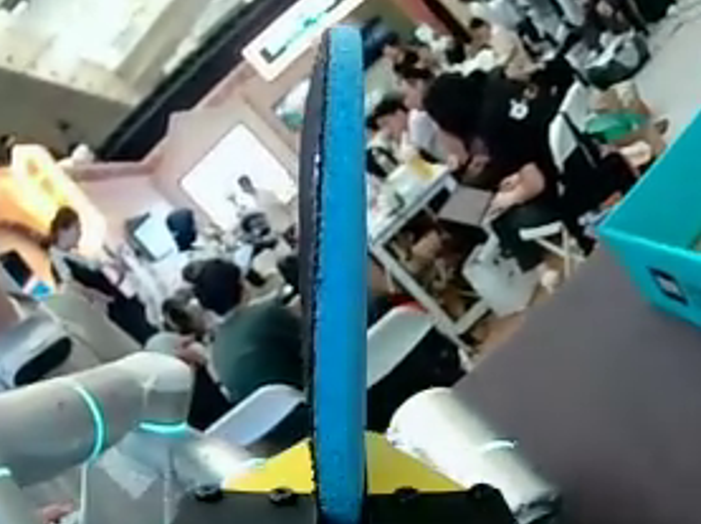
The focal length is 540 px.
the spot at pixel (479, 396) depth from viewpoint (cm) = 83
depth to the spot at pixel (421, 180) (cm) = 267
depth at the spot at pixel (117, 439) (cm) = 55
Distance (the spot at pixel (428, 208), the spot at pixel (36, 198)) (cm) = 381
